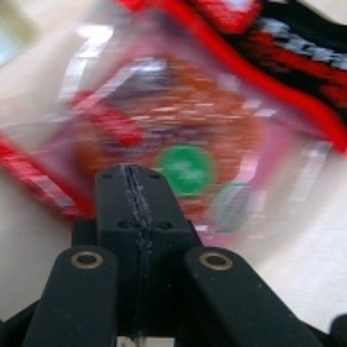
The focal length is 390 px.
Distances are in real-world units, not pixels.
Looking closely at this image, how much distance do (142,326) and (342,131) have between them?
0.12 metres

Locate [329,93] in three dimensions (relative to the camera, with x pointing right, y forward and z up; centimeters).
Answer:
(5.9, 16.5, 3.1)

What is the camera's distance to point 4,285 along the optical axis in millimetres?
125

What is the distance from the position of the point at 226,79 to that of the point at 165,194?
8.1cm

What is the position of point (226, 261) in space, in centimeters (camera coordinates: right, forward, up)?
(0.9, 7.4, -1.6)

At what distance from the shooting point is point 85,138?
14.3cm

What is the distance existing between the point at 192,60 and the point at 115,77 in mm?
31

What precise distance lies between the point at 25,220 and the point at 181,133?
64 mm

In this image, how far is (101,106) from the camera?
0.15 meters

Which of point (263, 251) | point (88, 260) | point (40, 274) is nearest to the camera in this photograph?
point (88, 260)

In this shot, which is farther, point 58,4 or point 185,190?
point 58,4

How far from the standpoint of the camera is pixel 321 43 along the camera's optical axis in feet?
0.55

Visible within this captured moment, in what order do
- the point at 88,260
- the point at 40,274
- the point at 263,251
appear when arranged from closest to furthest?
the point at 88,260 < the point at 40,274 < the point at 263,251

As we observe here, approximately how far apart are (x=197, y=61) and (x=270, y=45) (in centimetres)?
2.9

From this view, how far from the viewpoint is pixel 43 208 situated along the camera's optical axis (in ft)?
0.45

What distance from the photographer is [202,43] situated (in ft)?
0.53

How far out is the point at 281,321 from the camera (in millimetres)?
60

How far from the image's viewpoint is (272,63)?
0.16 metres

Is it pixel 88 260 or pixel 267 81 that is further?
pixel 267 81

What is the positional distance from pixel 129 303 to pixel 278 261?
0.285 feet

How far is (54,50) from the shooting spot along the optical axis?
0.519ft

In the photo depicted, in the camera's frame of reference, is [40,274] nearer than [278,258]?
Yes

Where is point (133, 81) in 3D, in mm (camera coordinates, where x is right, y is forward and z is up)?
(-16, 152, 36)
